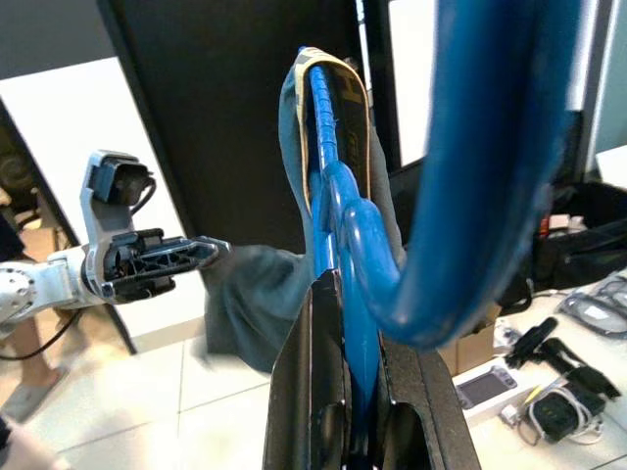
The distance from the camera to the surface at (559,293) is 126.9 cm.
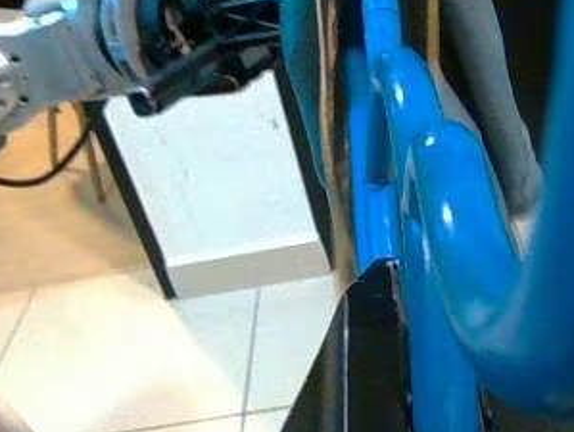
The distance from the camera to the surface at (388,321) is 7.8 cm.
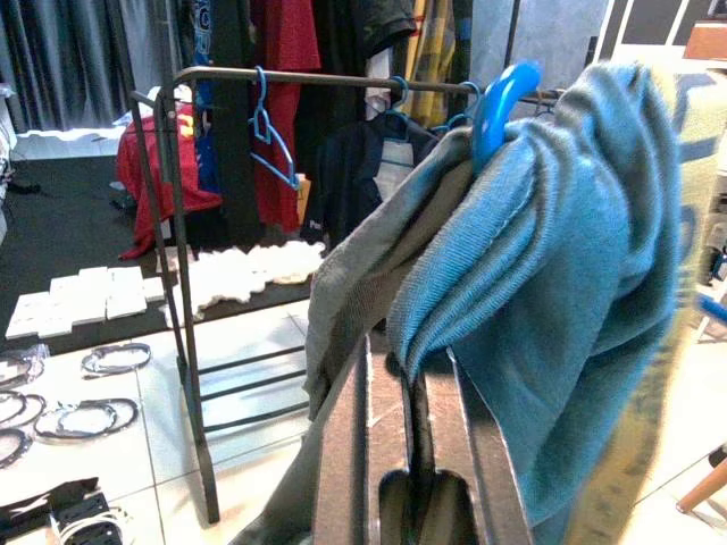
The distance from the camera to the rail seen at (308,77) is 82.6 cm.
